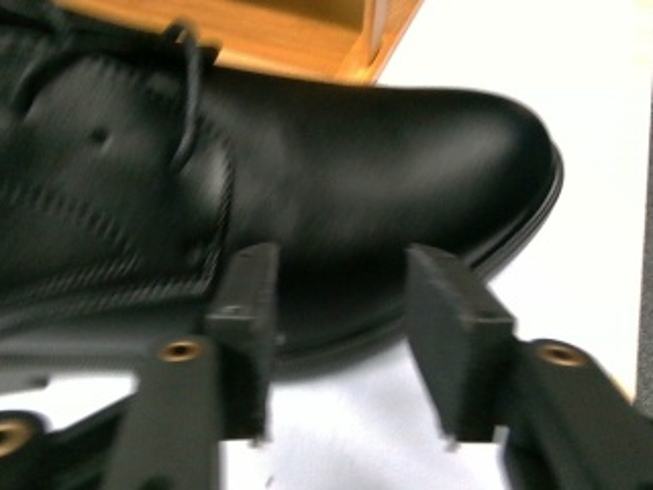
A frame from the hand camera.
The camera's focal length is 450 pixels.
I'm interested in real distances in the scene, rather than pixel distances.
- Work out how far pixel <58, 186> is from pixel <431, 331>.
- 10.3 cm.
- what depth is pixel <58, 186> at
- 11.6 cm.
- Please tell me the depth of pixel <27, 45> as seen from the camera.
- 11.3 cm.
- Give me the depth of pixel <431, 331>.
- 8.7 cm.
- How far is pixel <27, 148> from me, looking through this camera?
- 11.4 cm.
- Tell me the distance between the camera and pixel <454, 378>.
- 7.7 cm.
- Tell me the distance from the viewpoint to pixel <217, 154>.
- 12.9 cm.
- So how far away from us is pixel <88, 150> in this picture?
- 11.9 cm.
